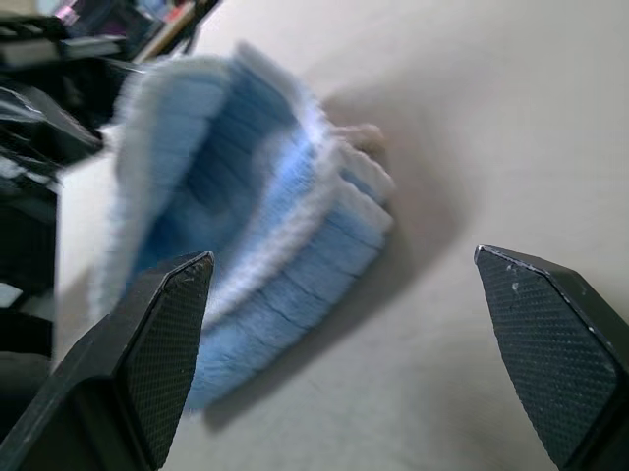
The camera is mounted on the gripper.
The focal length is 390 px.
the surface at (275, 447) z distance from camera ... 5 inches
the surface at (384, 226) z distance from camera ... 5 inches
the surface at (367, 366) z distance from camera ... 5 inches
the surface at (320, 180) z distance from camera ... 5 inches
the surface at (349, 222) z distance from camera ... 5 inches
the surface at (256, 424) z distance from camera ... 6 inches
